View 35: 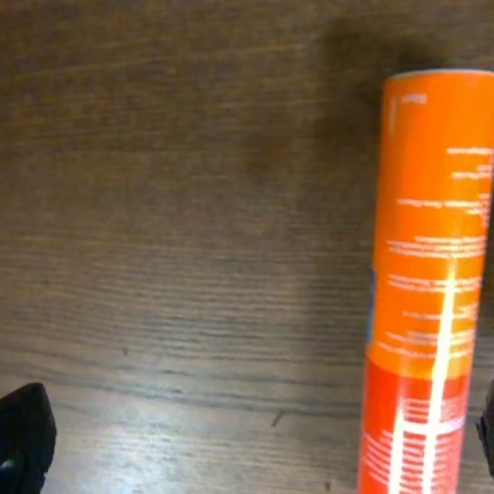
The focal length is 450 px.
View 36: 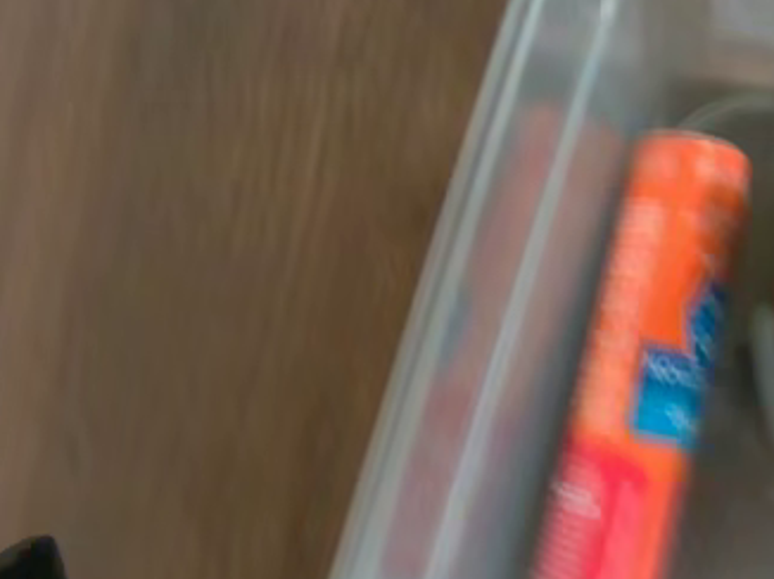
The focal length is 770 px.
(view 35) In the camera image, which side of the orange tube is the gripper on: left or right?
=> left
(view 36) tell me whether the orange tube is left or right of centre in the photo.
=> right
